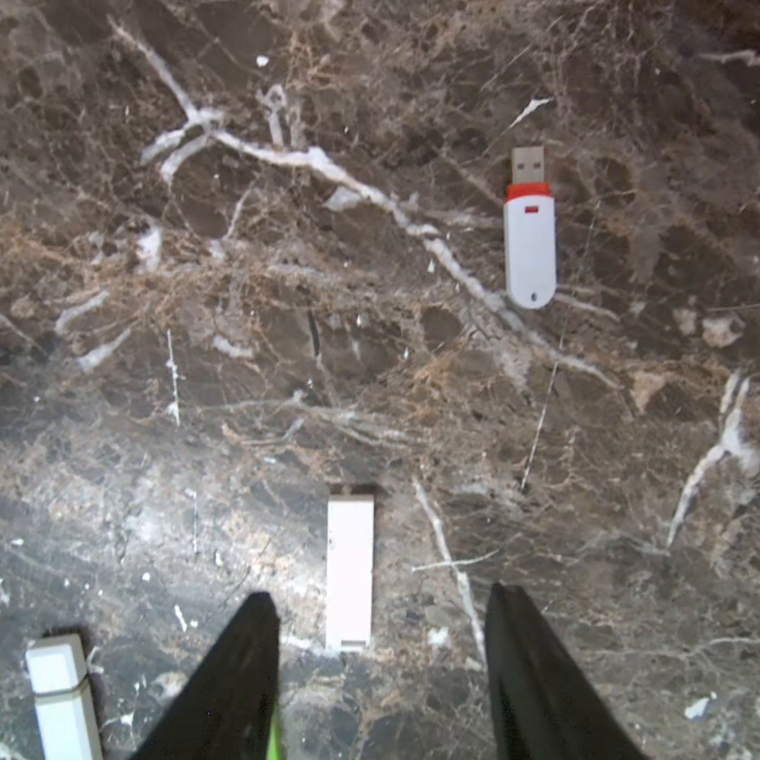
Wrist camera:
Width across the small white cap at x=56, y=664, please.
0.8 in.
